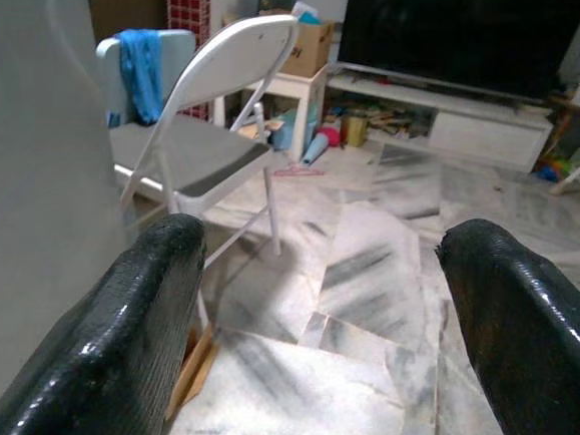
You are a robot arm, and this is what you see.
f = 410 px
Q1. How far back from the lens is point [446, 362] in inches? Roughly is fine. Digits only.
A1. 42

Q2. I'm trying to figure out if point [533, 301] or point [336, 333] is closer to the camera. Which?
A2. point [533, 301]

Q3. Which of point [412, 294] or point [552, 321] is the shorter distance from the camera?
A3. point [552, 321]

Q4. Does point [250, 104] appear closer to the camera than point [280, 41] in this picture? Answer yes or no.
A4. No.

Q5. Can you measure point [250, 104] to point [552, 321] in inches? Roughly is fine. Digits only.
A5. 44

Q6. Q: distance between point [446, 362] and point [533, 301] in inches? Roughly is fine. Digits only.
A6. 44

